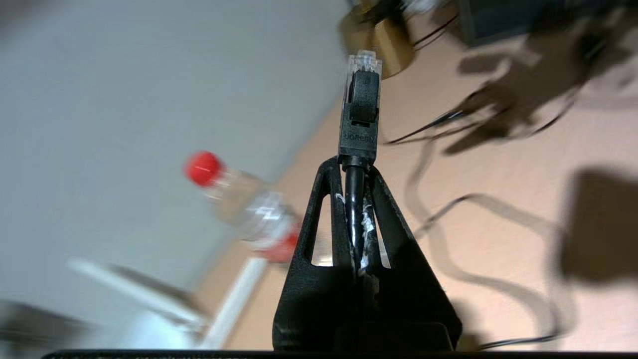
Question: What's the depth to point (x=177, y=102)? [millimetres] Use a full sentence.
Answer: Relative to the camera, point (x=177, y=102) sits at a depth of 437 mm.

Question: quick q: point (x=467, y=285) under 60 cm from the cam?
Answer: Yes.

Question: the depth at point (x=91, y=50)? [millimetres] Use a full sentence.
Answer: Point (x=91, y=50) is at a depth of 359 mm.

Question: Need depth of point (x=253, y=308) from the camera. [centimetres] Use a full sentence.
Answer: Looking through the camera, point (x=253, y=308) is about 47 cm away.

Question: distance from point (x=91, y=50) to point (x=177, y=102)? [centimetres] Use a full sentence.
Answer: The 3D distance between point (x=91, y=50) and point (x=177, y=102) comes to 11 cm.

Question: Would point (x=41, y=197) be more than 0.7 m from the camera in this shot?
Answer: No.

